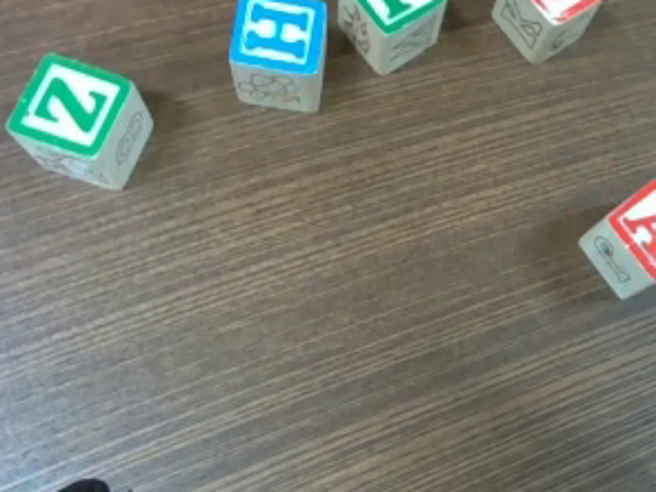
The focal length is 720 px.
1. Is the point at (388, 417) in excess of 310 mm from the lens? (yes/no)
No.
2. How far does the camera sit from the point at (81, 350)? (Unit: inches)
It's about 10.2 in away.
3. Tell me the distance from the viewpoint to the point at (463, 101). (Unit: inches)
11.2 in or so.
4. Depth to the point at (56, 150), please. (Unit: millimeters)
About 248 mm.
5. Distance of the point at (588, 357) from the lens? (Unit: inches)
It's about 10.0 in away.
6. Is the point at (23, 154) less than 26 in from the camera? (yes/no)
Yes.
